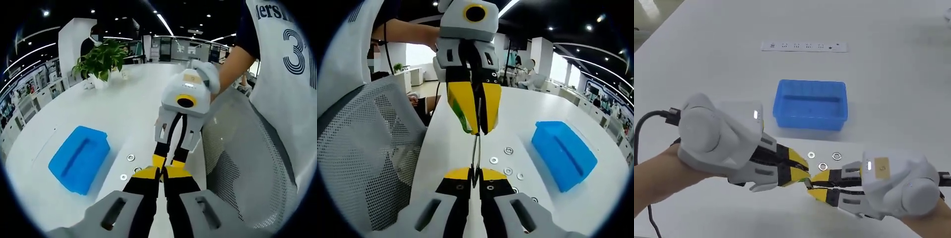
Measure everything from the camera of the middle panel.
how far the spot at pixel column 557, row 178 from the spot at pixel column 486, row 41
A: 42 cm
B: 26 cm
Answer: B
What's the depth to the spot at pixel column 557, row 178?
A: 19 cm
B: 29 cm
C: 13 cm
D: 9 cm
Answer: C
Report the depth value at the spot at pixel column 408, row 57.
A: 185 cm
B: 323 cm
Answer: B
When you look at this picture and think about how far things are from the camera, which would you say is nearer, the spot at pixel column 406, row 86 or the spot at pixel column 445, row 157?
A: the spot at pixel column 445, row 157
B: the spot at pixel column 406, row 86
Answer: A
From this vantage point, how far off is the spot at pixel column 443, row 68?
A: 19 cm
B: 4 cm
C: 2 cm
D: 9 cm
Answer: D
